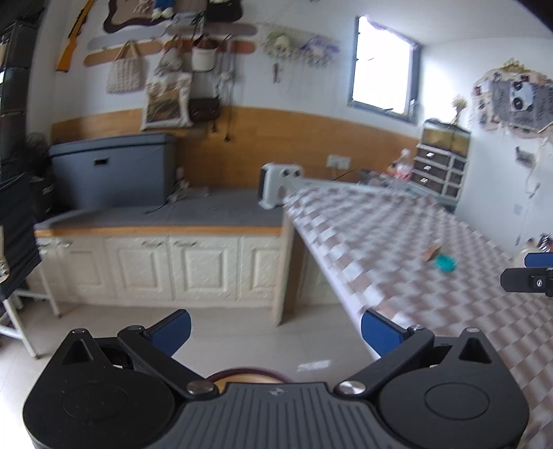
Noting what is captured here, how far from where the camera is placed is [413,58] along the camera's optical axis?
4.698ft

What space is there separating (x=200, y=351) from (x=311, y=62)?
71.08 inches

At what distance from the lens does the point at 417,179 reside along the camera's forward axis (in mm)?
1500

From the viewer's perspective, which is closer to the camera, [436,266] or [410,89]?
[436,266]

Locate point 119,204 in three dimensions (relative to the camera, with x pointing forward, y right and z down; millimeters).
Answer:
(1183, -835, -257)

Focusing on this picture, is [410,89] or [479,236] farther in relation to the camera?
[410,89]

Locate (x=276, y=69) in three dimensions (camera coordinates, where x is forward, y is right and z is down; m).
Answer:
(1.326, 0.002, -1.150)

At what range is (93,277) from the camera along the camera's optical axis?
3.768 ft

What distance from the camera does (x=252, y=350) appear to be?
1152 mm

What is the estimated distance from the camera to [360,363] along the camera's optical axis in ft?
3.69

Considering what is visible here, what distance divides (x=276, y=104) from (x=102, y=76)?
1.20m

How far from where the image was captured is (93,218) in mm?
1067

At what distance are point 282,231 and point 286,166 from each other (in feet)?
1.21

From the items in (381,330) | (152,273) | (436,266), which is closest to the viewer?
(381,330)

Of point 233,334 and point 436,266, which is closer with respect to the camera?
point 436,266

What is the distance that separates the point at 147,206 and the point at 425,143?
5.791ft

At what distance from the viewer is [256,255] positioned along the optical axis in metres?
1.26

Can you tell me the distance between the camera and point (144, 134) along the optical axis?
1058 millimetres

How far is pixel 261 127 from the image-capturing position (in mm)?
1494

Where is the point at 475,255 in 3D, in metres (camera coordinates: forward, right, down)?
(0.572, 0.565, 0.009)

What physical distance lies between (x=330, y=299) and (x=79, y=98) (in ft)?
7.00

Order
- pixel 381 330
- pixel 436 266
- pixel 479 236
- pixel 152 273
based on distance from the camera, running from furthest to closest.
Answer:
1. pixel 152 273
2. pixel 479 236
3. pixel 436 266
4. pixel 381 330

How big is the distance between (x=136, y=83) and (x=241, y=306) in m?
1.52
